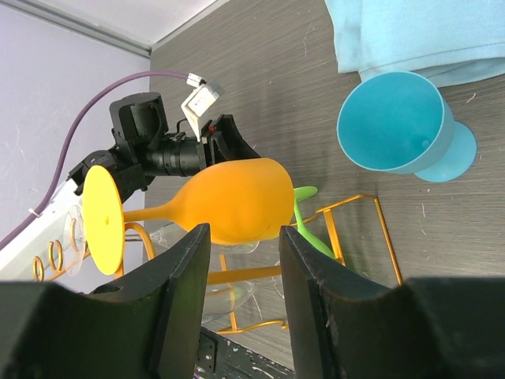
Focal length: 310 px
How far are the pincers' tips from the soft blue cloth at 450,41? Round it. roughly 32 cm
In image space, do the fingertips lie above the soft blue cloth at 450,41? no
